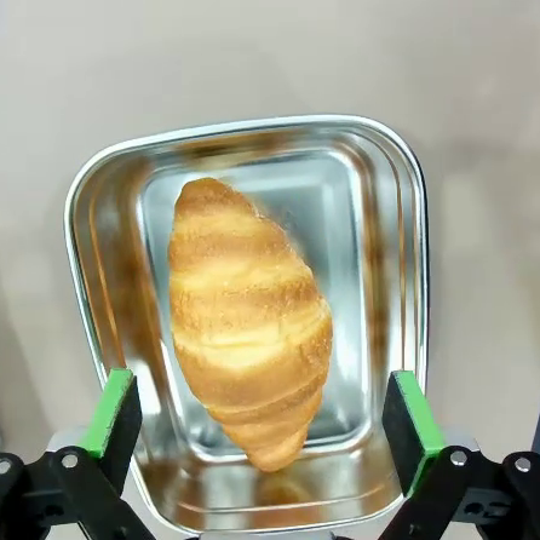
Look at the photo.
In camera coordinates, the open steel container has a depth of 155 mm.
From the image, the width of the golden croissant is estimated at 66 mm.
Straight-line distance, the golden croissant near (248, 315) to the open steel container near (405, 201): 72 mm.
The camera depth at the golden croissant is 164 mm.
